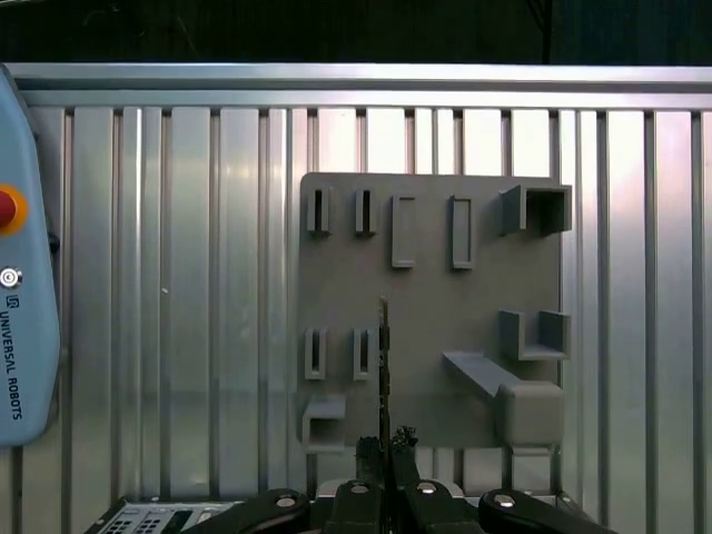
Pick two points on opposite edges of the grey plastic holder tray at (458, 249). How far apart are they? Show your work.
True size ~ 21.5 cm
Edges: (434, 176), (434, 446)
Size in pixels = 446 - 176 = 270 px
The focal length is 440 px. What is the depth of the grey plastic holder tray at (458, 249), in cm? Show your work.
Distance = focal length * true size / size in pixels = 440 * 21.5 / 270 = 35.0 cm
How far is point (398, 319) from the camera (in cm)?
34.8
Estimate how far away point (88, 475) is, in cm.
34.9
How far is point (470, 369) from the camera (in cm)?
29.4
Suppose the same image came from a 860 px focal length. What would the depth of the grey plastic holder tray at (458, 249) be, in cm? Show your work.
Distance = focal length * true size / size in pixels = 860 * 21.5 / 270 = 68.5 cm
